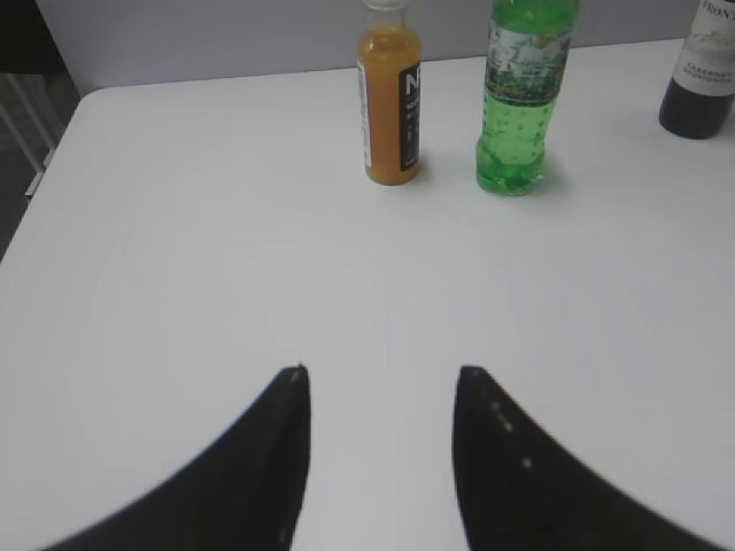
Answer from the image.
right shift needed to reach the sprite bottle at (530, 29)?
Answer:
yes
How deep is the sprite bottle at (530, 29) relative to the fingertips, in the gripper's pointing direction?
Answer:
Depth-wise, along the approach, the sprite bottle at (530, 29) lies in front of the fingers by 30.4 centimetres.
